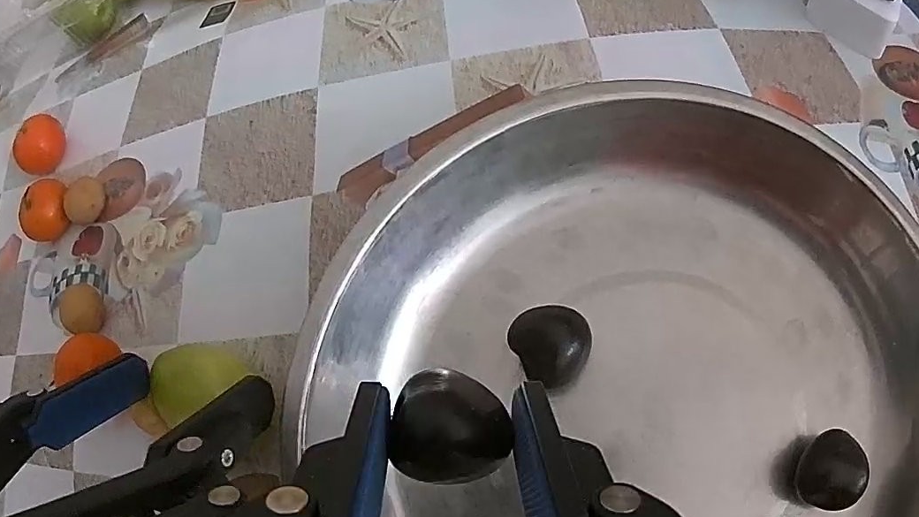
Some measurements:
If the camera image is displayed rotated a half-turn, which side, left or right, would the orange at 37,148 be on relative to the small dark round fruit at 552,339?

right

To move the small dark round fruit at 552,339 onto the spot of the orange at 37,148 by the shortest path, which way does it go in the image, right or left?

left

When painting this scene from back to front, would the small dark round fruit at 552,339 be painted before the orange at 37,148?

no

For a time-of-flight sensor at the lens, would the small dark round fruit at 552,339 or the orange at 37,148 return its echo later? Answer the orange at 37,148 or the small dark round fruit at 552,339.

the orange

